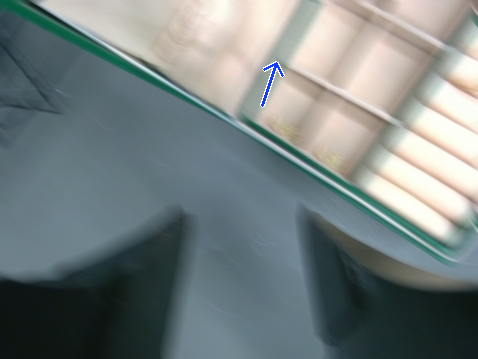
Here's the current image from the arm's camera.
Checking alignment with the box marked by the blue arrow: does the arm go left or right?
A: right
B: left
A
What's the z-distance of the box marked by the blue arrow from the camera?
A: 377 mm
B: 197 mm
B
